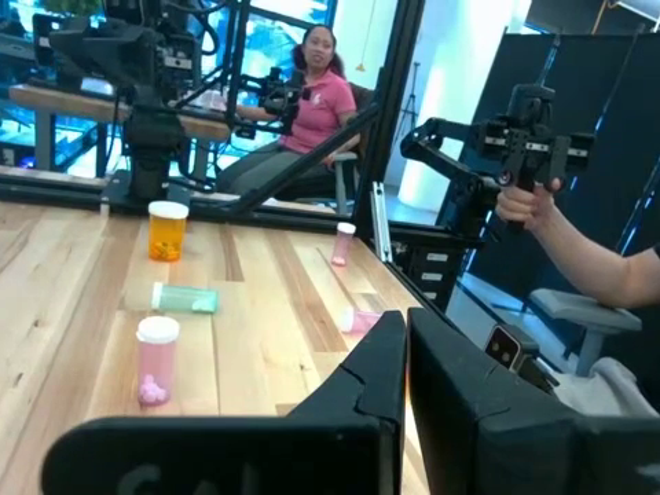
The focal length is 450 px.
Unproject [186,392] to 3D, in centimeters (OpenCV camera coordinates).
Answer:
(-11.2, 11.4, 35.7)

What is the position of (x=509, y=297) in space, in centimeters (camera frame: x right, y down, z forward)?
(126.7, 35.4, 305.0)

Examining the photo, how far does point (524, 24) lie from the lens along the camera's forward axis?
11.593 feet

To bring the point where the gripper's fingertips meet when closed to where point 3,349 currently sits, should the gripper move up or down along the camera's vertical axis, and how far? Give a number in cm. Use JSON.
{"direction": "down", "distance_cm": 6.0}

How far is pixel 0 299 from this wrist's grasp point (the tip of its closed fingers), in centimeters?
45.6

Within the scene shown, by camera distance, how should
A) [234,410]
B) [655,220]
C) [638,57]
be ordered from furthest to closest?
[638,57]
[655,220]
[234,410]

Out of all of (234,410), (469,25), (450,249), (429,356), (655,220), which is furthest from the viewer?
(469,25)

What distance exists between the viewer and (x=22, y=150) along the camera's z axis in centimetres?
234.2

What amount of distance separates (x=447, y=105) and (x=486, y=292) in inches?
69.35

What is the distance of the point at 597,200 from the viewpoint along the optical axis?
239.3cm

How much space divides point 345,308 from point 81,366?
0.28 metres

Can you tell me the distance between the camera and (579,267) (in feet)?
2.19

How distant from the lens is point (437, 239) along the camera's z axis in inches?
34.69

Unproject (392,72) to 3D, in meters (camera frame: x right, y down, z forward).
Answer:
(0.105, -0.293, 0.740)

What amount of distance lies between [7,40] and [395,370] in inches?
174.99

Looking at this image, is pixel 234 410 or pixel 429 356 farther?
pixel 234 410

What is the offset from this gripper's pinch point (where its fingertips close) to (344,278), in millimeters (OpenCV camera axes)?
(4, 24, 529)

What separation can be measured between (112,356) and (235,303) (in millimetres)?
149

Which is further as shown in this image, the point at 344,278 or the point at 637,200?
the point at 637,200

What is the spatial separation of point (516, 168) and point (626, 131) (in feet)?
7.20

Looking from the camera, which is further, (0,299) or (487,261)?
(487,261)

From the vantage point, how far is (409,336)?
9.0cm

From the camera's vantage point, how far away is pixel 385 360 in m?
0.07

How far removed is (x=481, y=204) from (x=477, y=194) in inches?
1.01

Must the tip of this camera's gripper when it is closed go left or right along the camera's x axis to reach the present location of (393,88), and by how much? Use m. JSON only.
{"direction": "right", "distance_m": 0.091}

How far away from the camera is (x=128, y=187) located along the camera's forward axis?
0.73m

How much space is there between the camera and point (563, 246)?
657mm
